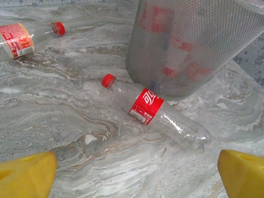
Estimate the distance from the camera to point (x=183, y=26). Report lengths in centimetres.
Answer:
The estimated depth of point (x=183, y=26) from the camera is 25.0 centimeters.
What is the depth value of the red label at (x=146, y=106)? Report lengths in centimetres.
Answer:
The camera is separated from the red label at (x=146, y=106) by 30.5 centimeters.
Find the depth of point (x=67, y=6). Report lengths in centimetres.
Answer:
Point (x=67, y=6) appears at a camera distance of 49.5 centimeters.
How far off is point (x=223, y=73) from whoever took this picture? Report lengths in centimetres.
Answer:
From the viewpoint of this photo, point (x=223, y=73) is 53.2 centimeters away.
In this picture, how far from the camera is point (x=62, y=18)? Report lengths in centimetres.
Answer:
Point (x=62, y=18) is at a depth of 45.7 centimeters.
Find which of point (x=87, y=63) and point (x=141, y=10) lies farther from the camera.
Answer:
Of point (x=87, y=63) and point (x=141, y=10), the more remote from the camera is point (x=87, y=63).
Judging from the image, how far is the red label at (x=146, y=106) from point (x=62, y=18)? Report lengths in centimetres.
Answer:
The real-world distance between the red label at (x=146, y=106) and point (x=62, y=18) is approximately 36.9 centimeters.
